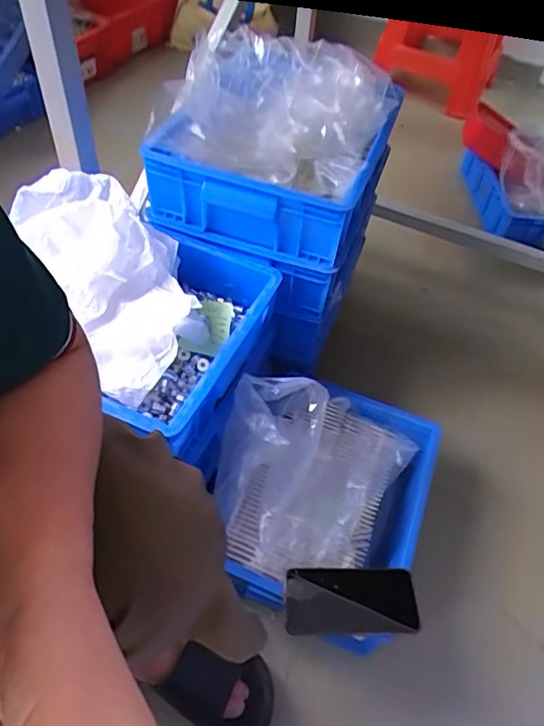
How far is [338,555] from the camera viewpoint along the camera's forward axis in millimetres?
697

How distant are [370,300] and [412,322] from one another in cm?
10.9

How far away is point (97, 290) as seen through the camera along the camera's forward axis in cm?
62.5

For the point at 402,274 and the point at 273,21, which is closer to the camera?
the point at 402,274

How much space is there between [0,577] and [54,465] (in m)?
0.07

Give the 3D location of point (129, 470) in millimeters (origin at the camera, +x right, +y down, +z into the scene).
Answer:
(-95, 71, 348)

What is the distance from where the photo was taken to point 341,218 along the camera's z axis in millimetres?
667

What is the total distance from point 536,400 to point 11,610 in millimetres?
1126

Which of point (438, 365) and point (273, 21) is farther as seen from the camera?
point (273, 21)

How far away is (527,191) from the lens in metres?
1.26

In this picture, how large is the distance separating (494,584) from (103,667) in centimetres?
74.9

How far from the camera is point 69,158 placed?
700mm

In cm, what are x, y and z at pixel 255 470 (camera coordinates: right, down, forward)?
(-2.1, 13.7, 66.5)

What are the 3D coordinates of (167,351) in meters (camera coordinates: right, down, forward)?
(-0.120, -0.013, 0.599)

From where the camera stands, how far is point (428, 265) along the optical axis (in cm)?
115.4

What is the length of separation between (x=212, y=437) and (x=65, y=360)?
34.7cm

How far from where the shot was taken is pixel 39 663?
21.3cm

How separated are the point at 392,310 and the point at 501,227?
15.74 inches

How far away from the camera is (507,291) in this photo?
113.2cm

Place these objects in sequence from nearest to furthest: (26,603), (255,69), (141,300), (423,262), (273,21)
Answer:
1. (26,603)
2. (141,300)
3. (255,69)
4. (423,262)
5. (273,21)

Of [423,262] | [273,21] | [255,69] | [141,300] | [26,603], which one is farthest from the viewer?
[273,21]

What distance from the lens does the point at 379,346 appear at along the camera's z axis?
3.857 feet

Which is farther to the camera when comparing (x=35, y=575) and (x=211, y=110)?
(x=211, y=110)
